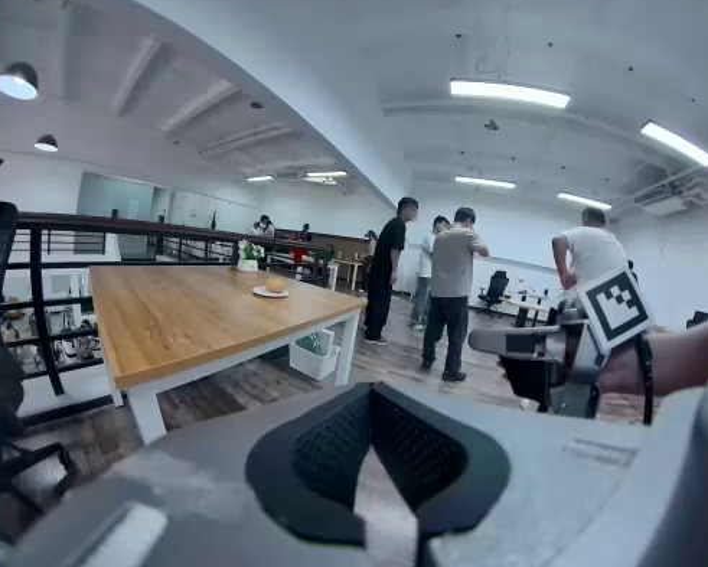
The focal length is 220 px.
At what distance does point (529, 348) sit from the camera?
7.55 inches

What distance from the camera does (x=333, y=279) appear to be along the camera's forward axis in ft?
11.80

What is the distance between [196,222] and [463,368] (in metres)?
7.34

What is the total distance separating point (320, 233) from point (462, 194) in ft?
12.97

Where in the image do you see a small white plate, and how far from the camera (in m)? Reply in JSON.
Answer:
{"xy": [267, 293], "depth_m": 0.865}

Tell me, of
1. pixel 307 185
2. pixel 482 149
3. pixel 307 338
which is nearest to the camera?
pixel 307 338

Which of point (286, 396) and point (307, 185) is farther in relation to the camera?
point (307, 185)

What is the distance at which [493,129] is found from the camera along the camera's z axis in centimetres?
202.4

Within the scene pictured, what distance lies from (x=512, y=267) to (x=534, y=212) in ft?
4.84

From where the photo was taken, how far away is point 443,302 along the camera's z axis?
1.89 metres

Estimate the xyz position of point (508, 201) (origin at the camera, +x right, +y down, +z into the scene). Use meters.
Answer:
(3.748, -1.962, 4.382)

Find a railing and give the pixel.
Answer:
(56,244)

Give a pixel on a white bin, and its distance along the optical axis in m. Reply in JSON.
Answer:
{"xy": [312, 359], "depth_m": 1.539}

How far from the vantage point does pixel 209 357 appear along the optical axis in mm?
404

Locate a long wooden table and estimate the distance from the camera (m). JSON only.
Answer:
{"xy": [185, 310], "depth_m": 0.533}

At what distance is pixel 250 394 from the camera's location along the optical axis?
1246 millimetres

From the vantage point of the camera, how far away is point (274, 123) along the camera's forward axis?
3.96 meters

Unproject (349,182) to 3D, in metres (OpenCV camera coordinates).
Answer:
(-0.133, -2.841, 5.742)

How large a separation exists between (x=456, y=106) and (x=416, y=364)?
3570mm

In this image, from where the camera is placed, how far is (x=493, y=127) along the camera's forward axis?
2.01 metres

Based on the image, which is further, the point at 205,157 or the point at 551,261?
the point at 205,157
